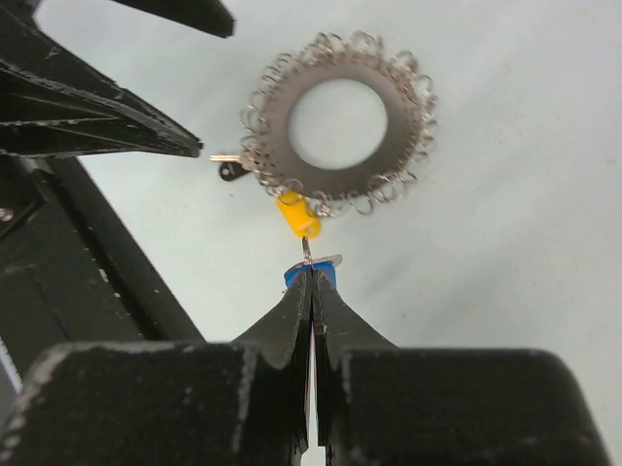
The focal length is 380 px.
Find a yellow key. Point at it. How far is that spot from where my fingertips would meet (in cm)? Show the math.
Where the fingertips would meet: at (312, 278), depth ≈ 14.9 cm
Yellow key: at (305, 223), depth ≈ 31.1 cm
Forward = object depth - fingertip depth = 31.1 - 14.9 = 16.2 cm
Right of the fingertips ≈ -0.7 cm
Down from the fingertips ≈ -2.6 cm
Total distance = √(forward² + right² + down²) = √(16.2² + (-0.7)² + (-2.6)²) = 16.4 cm
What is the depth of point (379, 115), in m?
0.319
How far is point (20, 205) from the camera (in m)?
0.379
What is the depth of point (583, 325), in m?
0.255
